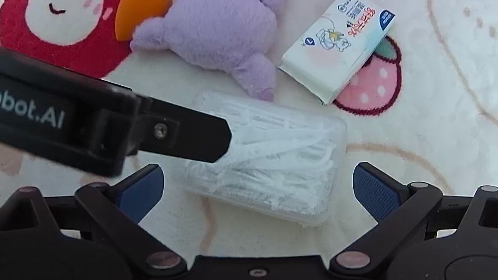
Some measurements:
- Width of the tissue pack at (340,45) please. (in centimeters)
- 4.4 cm
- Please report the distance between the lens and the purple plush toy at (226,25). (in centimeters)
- 19.6 cm
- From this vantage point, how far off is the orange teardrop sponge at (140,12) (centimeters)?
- 21.9 cm
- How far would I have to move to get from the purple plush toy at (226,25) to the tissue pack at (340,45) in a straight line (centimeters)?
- 7.4 cm
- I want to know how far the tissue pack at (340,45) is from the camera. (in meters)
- 0.200 m
